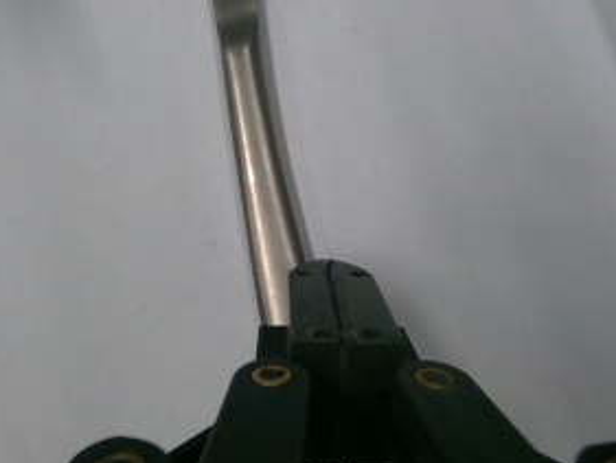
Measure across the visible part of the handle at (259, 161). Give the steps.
Actual size: about 1.2 cm
Edges: (237, 165), (285, 157)
Size in the image = sqrt((285 - 237)^2 + (165 - 157)^2) = 49 px
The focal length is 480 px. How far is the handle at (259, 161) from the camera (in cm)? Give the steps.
Distance = focal length * actual size / size in the image = 480 * 1.2 / 49 = 11.8 cm
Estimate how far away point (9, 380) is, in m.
0.121
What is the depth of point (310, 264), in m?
0.106
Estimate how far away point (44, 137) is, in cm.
12.9
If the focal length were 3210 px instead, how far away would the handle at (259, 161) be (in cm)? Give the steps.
Distance = focal length * actual size / size in the image = 3210 * 1.2 / 49 = 78.6 cm
